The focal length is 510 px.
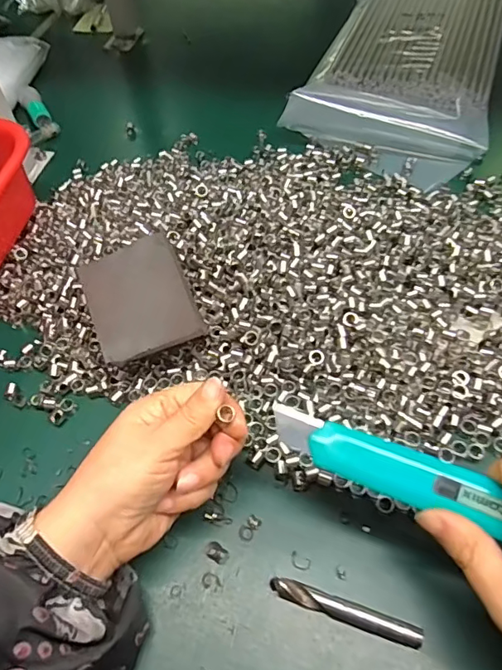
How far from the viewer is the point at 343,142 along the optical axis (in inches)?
20.96

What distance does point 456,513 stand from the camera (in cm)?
24.2

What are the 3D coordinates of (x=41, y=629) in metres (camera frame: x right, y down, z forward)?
(-0.092, 0.129, 0.228)

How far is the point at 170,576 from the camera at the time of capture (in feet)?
0.979

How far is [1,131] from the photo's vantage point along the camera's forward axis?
44.1 cm

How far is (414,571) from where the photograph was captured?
0.292 meters

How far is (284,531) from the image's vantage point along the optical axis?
308 mm

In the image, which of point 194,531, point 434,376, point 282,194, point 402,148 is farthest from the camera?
point 402,148

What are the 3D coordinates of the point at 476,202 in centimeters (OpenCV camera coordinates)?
(20.6, -12.1, 46.2)

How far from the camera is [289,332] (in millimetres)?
365

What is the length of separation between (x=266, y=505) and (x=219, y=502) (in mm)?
29

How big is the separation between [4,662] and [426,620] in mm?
206

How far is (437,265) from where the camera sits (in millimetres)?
391

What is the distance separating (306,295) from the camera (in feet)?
1.235

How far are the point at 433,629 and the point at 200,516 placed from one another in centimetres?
13.9

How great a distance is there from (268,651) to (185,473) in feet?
0.331

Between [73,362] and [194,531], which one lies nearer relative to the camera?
[194,531]

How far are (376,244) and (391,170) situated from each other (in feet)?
0.481

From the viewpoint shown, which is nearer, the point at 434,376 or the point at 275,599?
the point at 275,599

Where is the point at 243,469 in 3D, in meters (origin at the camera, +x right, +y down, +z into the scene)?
(-0.005, 0.086, 0.331)

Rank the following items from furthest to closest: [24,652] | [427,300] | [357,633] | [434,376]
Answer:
[427,300], [434,376], [357,633], [24,652]

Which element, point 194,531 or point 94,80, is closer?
point 194,531

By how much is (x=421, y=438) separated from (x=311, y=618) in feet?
0.411
